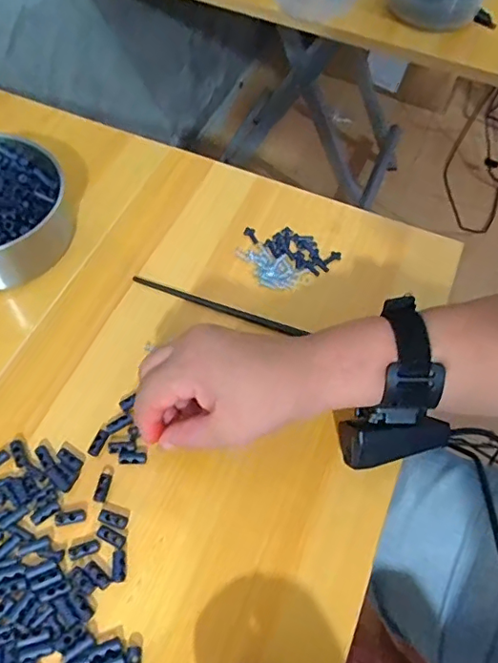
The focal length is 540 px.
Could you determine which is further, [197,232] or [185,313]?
[197,232]

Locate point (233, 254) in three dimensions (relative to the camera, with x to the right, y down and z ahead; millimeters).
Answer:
(-12, -65, 463)

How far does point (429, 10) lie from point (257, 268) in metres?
0.382

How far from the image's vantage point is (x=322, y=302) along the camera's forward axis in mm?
434

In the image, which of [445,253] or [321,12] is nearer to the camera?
[445,253]

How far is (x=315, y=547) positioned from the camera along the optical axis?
335mm

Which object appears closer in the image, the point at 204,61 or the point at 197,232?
the point at 197,232

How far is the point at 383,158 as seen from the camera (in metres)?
1.117

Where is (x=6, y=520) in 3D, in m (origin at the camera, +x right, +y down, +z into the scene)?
(-0.151, 0.119, 0.336)

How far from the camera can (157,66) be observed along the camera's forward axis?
92.1 cm

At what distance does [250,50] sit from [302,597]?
1.025 meters

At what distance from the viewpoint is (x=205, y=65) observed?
43.24 inches

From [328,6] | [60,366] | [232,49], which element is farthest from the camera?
[232,49]

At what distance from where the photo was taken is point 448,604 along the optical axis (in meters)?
0.391

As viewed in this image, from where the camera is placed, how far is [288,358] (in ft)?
1.008

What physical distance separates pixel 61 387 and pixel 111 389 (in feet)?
0.119

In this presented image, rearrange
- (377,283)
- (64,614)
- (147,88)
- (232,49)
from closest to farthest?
(64,614)
(377,283)
(147,88)
(232,49)

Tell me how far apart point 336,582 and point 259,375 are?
144 mm

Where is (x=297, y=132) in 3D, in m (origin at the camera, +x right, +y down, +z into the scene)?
(0.100, -0.400, 1.105)

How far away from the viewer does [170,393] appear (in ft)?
1.020

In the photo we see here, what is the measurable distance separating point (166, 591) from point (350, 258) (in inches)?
11.68

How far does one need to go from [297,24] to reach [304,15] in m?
0.014

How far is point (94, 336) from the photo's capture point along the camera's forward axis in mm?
415
